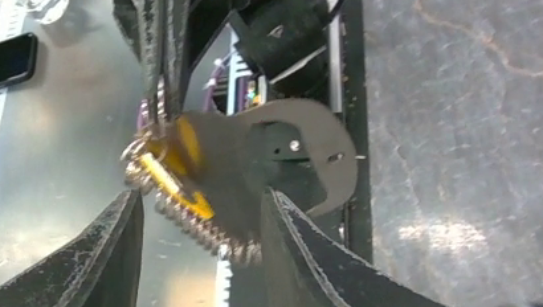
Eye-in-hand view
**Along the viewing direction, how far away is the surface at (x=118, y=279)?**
Looks like 9.7cm.

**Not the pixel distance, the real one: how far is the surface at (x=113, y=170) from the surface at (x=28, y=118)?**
roughly 17.0cm

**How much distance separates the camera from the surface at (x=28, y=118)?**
73.8cm from the camera.

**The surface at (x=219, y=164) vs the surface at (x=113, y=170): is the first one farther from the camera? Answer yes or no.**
no

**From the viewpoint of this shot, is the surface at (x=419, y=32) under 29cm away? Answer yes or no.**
no

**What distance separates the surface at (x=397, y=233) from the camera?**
55.1cm or so.

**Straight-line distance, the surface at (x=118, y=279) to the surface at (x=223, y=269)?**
The distance is about 49.6cm.

